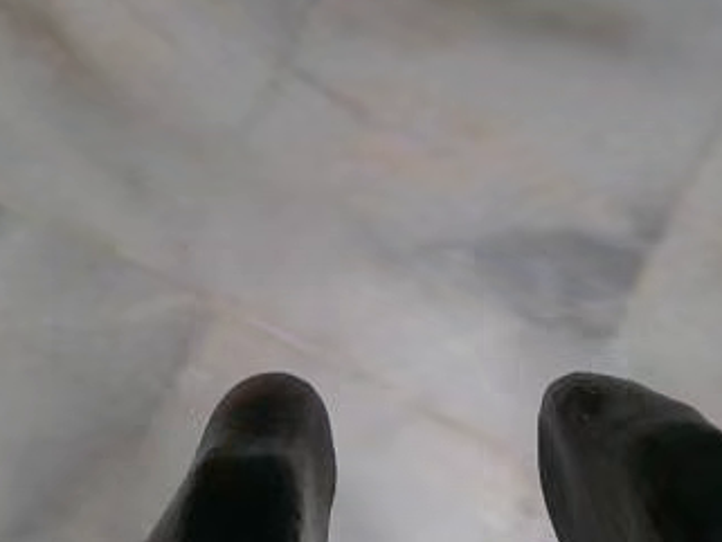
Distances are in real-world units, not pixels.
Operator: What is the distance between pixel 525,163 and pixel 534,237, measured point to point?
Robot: 0.061 metres or so.
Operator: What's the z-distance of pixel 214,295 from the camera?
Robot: Its depth is about 0.702 metres.
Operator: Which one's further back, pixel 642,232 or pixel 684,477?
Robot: Pixel 642,232 is deeper.
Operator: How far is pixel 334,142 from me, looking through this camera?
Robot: I'd say 0.732 metres.
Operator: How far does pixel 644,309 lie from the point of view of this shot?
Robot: Close to 0.707 metres.
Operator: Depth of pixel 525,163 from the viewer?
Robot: Estimated at 0.733 metres.
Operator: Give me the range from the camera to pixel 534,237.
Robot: 0.718 metres from the camera.
